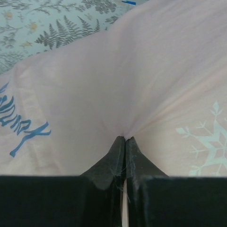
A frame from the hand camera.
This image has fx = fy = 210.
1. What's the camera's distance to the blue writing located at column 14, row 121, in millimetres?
293 millimetres
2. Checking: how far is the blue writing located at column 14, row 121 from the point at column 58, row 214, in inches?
11.5 inches
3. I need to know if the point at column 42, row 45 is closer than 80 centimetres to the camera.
yes
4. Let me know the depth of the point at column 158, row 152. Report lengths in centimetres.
24.0 centimetres
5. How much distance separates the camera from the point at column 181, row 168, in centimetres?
23.2 centimetres
